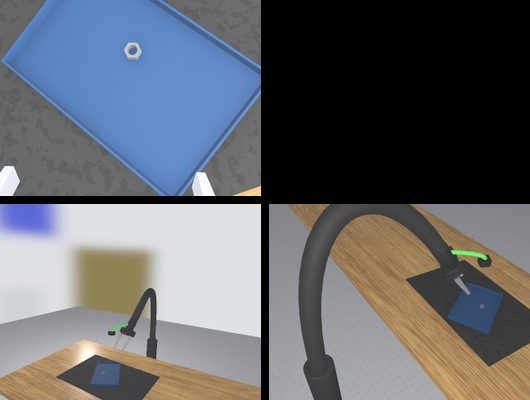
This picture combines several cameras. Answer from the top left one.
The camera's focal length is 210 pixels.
[request] camera to the tray located at column 144, row 95 distance pls
A rough figure will do.
[reply] 227 mm
[request] camera to the nut located at column 131, row 46 distance pls
A rough figure will do.
[reply] 227 mm
[request] camera to pixel column 102, row 70 distance pls
A rough figure will do.
[reply] 235 mm
[request] camera to pixel column 55, row 16 distance pls
A rough figure will do.
[reply] 247 mm
[request] camera to pixel column 19, row 20 distance pls
A rough figure will do.
[reply] 256 mm
[request] camera to pixel column 19, row 120 distance pls
A rough figure will do.
[reply] 245 mm
[request] Please tell me the depth of pixel column 187, row 126 as seen from the camera. A rough figure will do.
[reply] 218 mm
